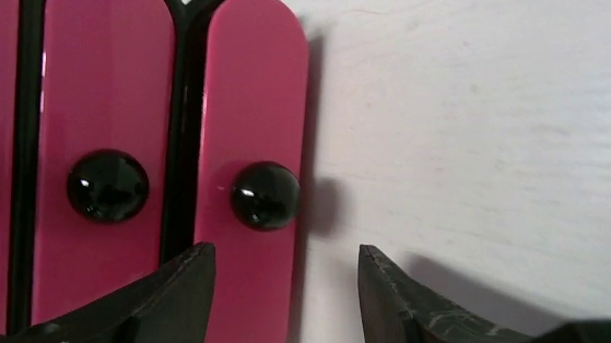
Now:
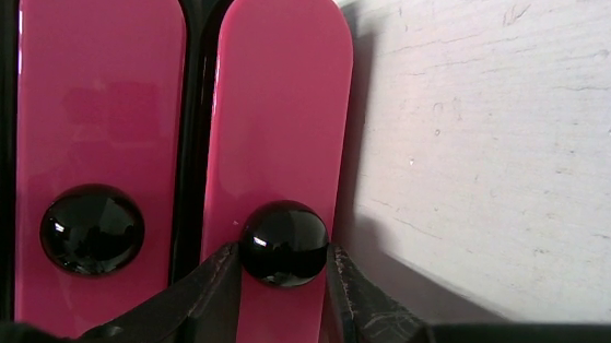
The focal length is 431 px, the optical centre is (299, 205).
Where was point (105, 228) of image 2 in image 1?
[119, 184]
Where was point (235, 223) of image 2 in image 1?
[219, 182]
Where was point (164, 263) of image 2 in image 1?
[159, 220]
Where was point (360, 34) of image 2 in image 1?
[309, 39]
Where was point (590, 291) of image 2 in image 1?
[468, 188]
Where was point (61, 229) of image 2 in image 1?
[86, 184]
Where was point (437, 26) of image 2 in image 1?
[364, 33]
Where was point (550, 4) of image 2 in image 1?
[435, 16]
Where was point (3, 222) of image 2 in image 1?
[27, 183]
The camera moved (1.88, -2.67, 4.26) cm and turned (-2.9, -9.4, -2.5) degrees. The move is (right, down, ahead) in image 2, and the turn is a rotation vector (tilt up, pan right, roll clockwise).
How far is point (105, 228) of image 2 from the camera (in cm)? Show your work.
Same point in image 1: (119, 184)
Lens distortion: small
With the camera's turn undone = (119, 184) rotated by (2.9, 9.4, 2.5) degrees = (198, 158)
Shift in x = 198 - 105 = 93 px
Pixels from centre = 198 - 299 = -101 px
Depth = (focal length * move right - pixels from centre * move ahead) / shift = (431 * 1.88 - (-101) * 4.26) / 93 = (810.28 - (-430.26)) / 93 = 1240.54 / 93 = 13.3 cm
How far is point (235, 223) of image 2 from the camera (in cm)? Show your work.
Same point in image 1: (219, 182)
Lens distortion: small
With the camera's turn undone = (219, 182) rotated by (2.9, 9.4, 2.5) degrees = (292, 159)
Shift in y = 159 - 223 = -64 px
Pixels from centre = 159 - 205 = -46 px
Depth = (focal length * move down - pixels from centre * move ahead) / shift = (431 * (-2.67) - (-46) * 4.26) / (-64) = (-1150.77 - (-195.96)) / (-64) = -954.81 / (-64) = 14.9 cm
